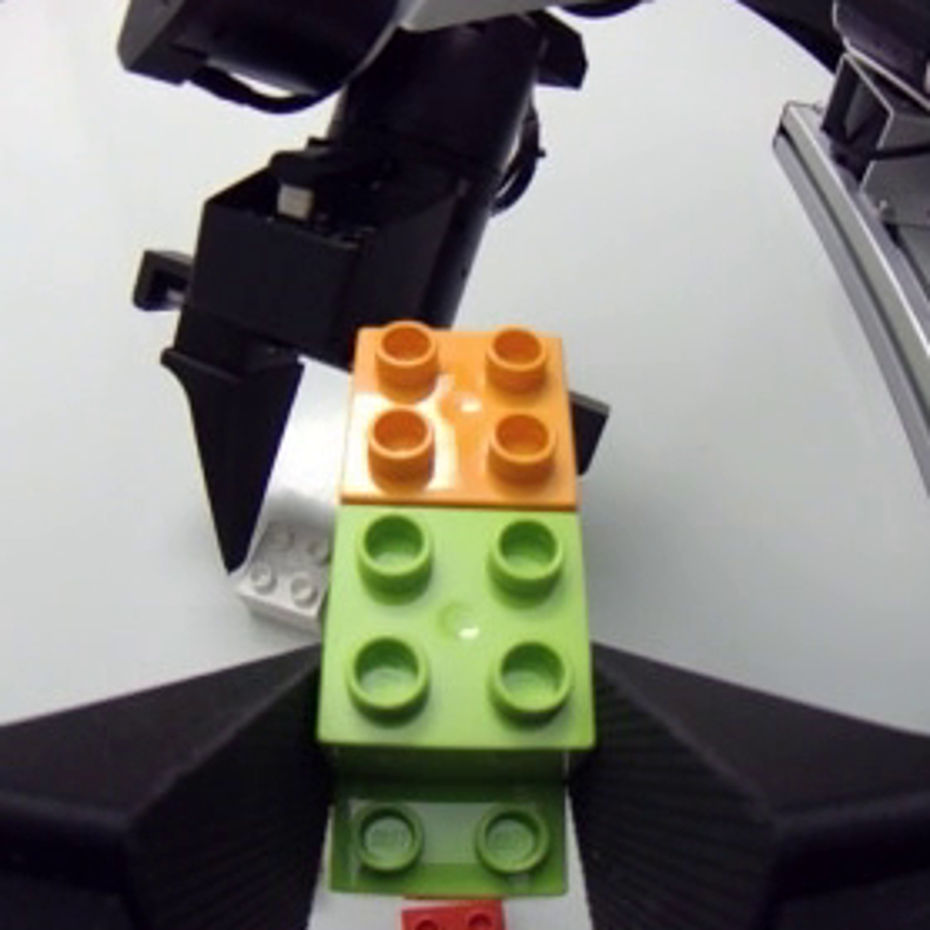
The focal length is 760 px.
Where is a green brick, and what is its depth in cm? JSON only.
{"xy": [456, 677], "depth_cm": 8.6}
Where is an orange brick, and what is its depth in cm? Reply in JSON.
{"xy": [463, 393], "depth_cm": 11.4}
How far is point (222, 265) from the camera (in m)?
0.16
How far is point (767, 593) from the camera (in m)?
0.28
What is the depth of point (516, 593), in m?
0.09
